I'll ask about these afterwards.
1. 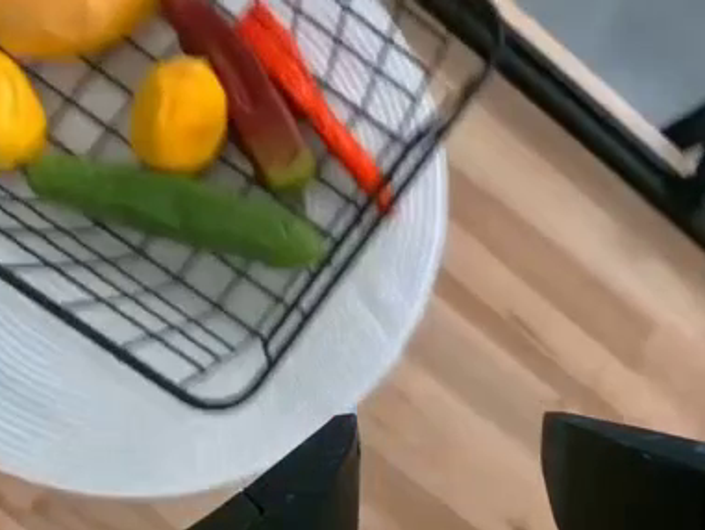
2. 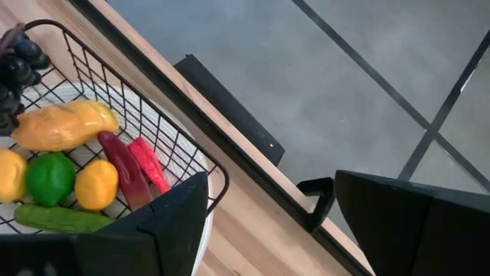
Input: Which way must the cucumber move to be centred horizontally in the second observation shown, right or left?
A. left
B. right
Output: B.
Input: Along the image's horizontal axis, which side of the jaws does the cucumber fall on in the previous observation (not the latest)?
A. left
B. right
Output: A.
